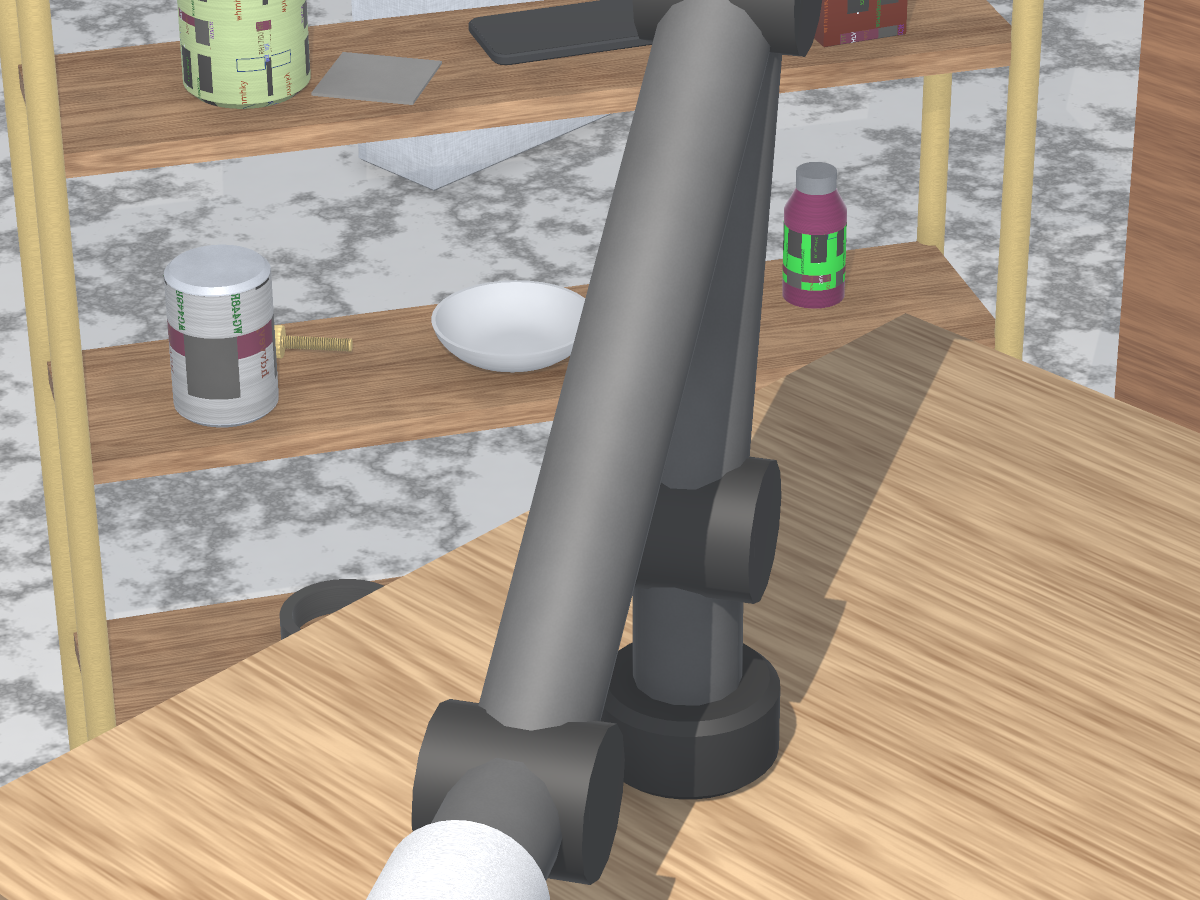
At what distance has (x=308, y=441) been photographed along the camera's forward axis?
7.955ft

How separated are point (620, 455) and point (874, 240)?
2.638 meters

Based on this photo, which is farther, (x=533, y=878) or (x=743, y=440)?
(x=743, y=440)

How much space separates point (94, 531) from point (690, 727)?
119.2 centimetres

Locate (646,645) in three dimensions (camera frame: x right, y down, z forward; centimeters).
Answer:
(1.7, 7.2, 128.3)

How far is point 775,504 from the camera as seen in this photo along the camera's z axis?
1278 millimetres

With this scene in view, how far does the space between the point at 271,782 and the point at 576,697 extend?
0.209 m

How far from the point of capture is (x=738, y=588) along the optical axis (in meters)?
1.250

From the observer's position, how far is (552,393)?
2469 mm

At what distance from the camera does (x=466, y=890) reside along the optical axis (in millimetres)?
1034

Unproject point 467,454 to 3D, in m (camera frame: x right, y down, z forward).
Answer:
(-0.129, 0.004, 3.369)

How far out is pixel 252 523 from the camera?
128.28 inches

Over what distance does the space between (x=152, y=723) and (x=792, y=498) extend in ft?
1.004

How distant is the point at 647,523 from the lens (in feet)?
3.823

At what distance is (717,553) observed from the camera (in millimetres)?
1244

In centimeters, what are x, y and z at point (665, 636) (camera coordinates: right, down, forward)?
(2.4, 6.9, 127.5)

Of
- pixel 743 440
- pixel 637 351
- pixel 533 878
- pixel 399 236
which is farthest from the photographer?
pixel 399 236

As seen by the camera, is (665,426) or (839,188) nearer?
(665,426)

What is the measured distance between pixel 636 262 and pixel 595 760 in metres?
0.173

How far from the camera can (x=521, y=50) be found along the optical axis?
7.857 feet

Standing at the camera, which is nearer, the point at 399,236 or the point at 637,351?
the point at 637,351

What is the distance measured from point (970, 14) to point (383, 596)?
1.163 metres

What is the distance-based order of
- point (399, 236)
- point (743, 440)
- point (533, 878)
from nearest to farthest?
point (533, 878)
point (743, 440)
point (399, 236)
